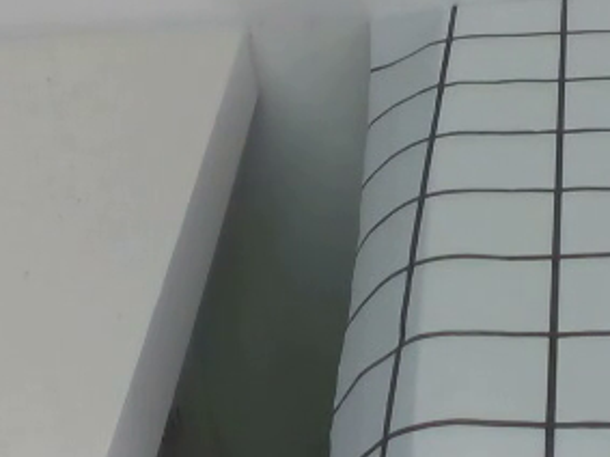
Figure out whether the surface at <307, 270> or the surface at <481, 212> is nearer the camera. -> The surface at <481, 212>
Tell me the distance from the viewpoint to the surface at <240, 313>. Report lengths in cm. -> 68 centimetres
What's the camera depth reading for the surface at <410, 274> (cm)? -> 42 centimetres
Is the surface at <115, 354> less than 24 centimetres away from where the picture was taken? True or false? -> False
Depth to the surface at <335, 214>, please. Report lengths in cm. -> 64 centimetres
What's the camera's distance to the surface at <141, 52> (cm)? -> 59 centimetres
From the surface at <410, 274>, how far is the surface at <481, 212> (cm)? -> 4 centimetres
